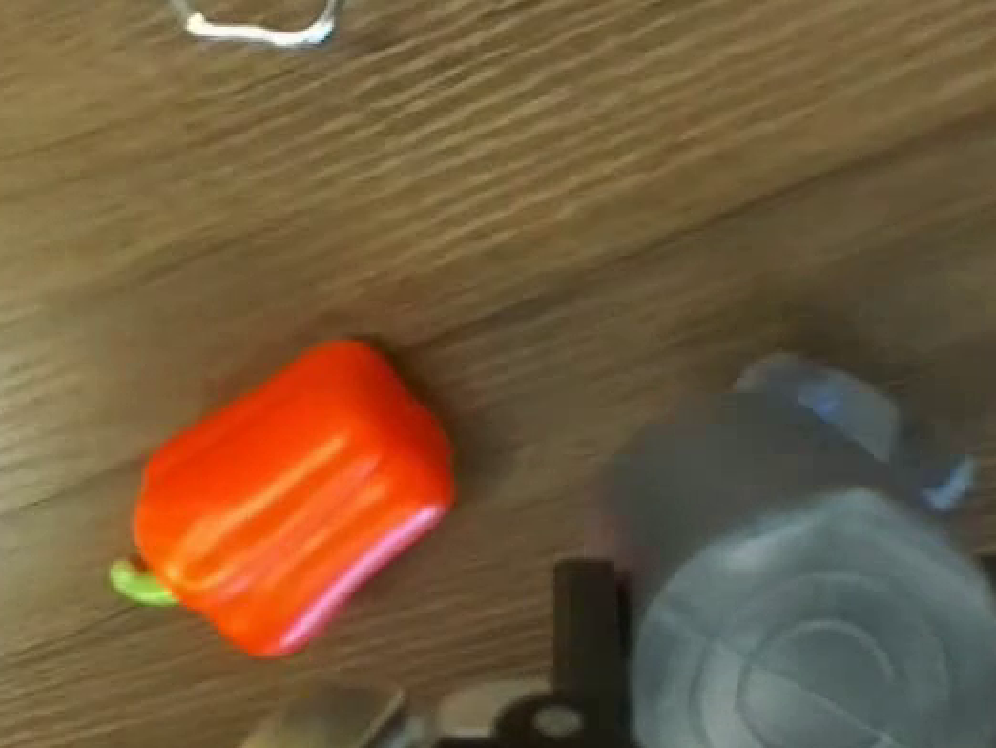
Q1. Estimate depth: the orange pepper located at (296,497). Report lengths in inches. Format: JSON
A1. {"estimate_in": 10.0}

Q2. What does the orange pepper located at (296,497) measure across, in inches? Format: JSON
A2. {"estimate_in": 2.4}

